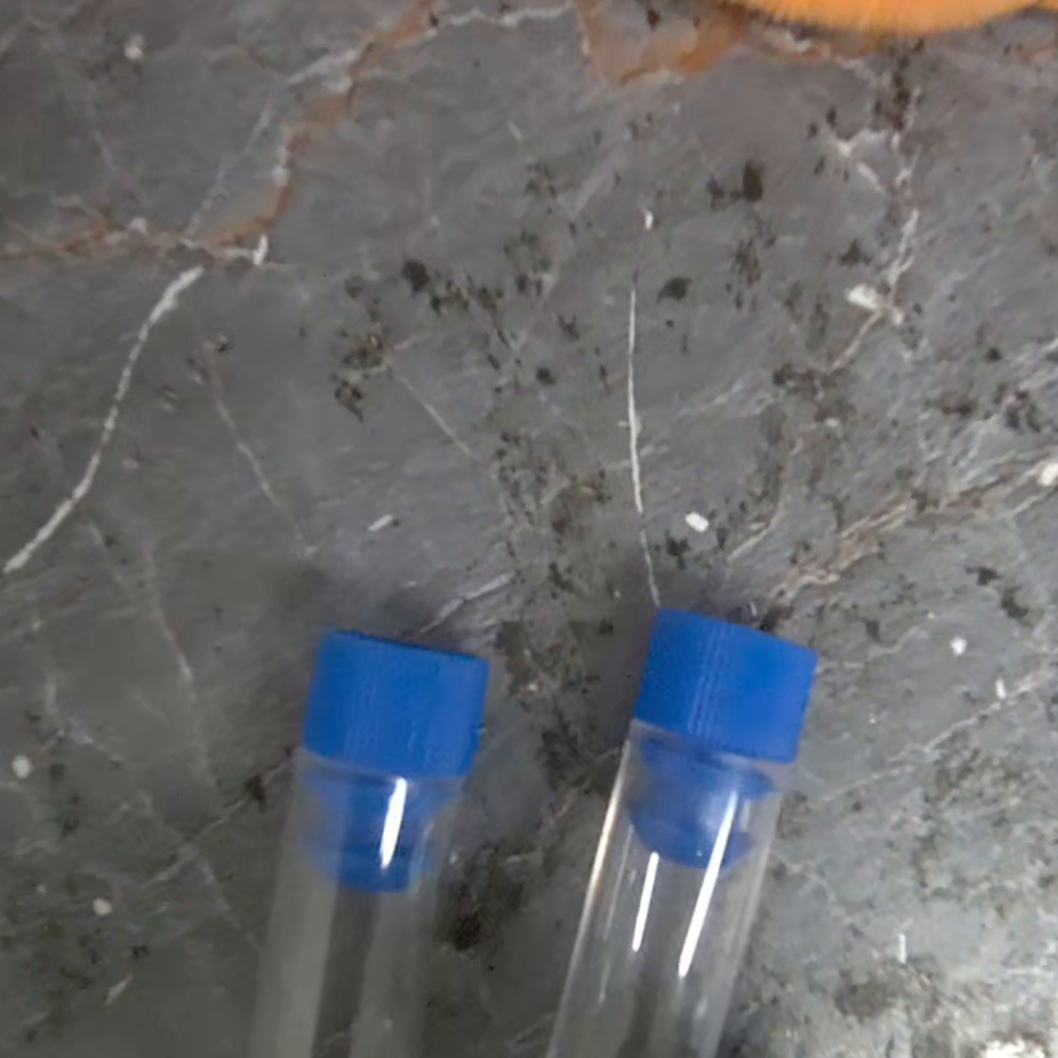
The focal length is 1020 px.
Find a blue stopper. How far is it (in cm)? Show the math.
Location: (731, 682)
Endpoints: (644, 669), (807, 705)
Apparent size = √((807 − 644)² + (705 − 669)²) = 167 px
Physical size ≈ 1.6 cm
Distance = focal length × physical size ÷ apparent size = 1020 × 1.6 ÷ 167 = 9.8 cm
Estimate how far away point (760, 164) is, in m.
0.10
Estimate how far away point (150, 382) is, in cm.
9.9
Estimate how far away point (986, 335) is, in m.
0.10
